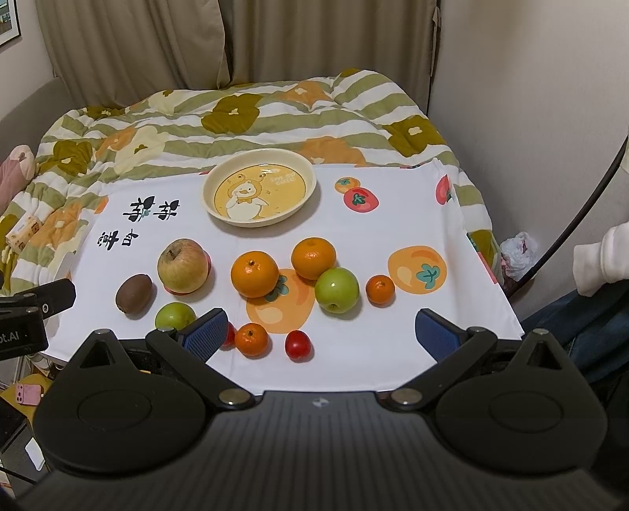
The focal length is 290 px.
1. Trimming a strip off just one side edge, which side, right or left, would you crop to cut out the green fruit @ [175, 315] but keep the apple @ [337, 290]?
(1) right (2) left
2
2. A hand reaching in from which edge of the photo is less likely to knock the kiwi, right or left?
(1) left (2) right
2
3. Tallying items from right to left across the image, does the apple get tallied before the kiwi?
(1) yes (2) no
1
4. Suppose the green fruit @ [175, 315] moved straight down the image without any sideways drift. Would it end up in the left half of the frame?
(1) no (2) yes
2
